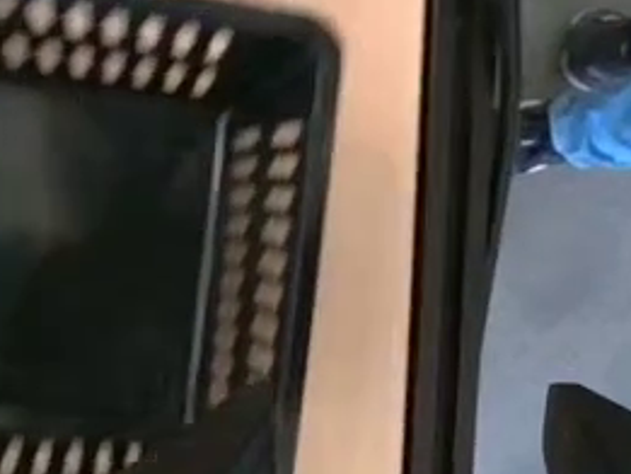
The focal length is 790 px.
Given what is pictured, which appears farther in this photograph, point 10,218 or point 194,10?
point 10,218

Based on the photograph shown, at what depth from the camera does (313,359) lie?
213 mm

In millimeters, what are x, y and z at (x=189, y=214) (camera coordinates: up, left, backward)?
(6, 32, -204)

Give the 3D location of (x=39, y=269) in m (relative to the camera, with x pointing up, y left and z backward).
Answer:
(-0.008, 0.068, -0.196)

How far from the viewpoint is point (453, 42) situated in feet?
0.719

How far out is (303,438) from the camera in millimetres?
213

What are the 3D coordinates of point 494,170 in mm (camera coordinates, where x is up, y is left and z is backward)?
(19, -52, -226)

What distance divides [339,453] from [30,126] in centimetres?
11.7

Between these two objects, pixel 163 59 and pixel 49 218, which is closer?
pixel 163 59

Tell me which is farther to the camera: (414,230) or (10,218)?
(414,230)

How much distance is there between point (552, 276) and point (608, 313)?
10.4 cm

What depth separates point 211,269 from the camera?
8.03 inches

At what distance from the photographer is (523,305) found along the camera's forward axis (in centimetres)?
101.9

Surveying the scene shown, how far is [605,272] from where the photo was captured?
1046 mm

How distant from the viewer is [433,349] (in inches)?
8.73

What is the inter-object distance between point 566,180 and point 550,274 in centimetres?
12.6

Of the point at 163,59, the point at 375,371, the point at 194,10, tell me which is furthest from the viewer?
the point at 375,371

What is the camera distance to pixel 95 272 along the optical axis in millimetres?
199

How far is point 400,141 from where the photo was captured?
0.713 ft

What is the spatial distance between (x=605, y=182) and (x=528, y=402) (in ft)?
1.028

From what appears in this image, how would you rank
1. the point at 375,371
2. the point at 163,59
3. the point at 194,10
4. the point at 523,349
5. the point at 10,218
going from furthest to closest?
the point at 523,349
the point at 375,371
the point at 10,218
the point at 163,59
the point at 194,10

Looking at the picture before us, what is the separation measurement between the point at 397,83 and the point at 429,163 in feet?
0.077

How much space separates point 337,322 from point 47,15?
105 millimetres
